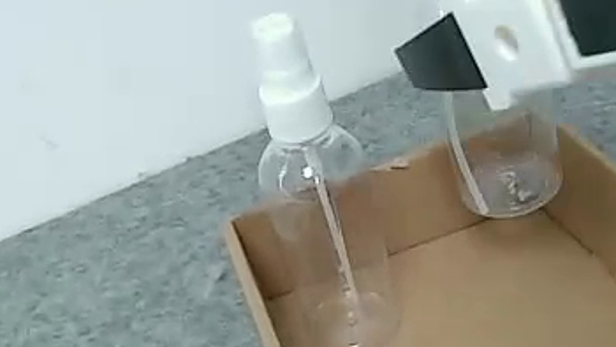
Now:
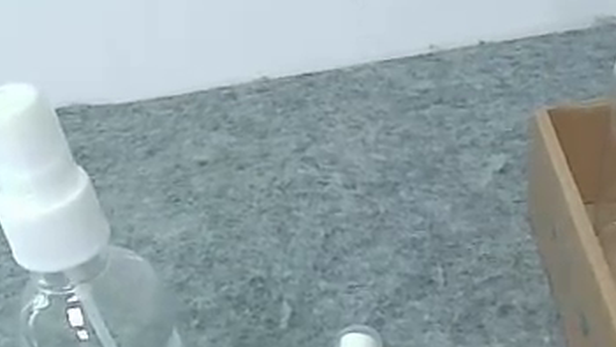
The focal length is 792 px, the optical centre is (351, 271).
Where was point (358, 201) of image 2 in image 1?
[93, 345]
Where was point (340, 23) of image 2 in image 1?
[48, 175]
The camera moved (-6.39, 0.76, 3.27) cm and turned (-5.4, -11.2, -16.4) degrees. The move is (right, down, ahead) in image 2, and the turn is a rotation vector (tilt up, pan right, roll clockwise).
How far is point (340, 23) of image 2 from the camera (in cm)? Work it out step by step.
In image 1: (48, 175)
Lens distortion: small
Corrected for the turn = (48, 175) rotated by (5.4, 11.2, 16.4) degrees = (257, 47)
Shift in x = 257 - 340 = -83 px
Pixels from centre = 257 - 351 = -94 px
Depth = (focal length * move right - pixels from centre * move ahead) / shift = (792 * (-6.39) - (-94) * 3.27) / (-83) = (-5060.88 - (-307.38)) / (-83) = -4753.5 / (-83) = 57.3 cm
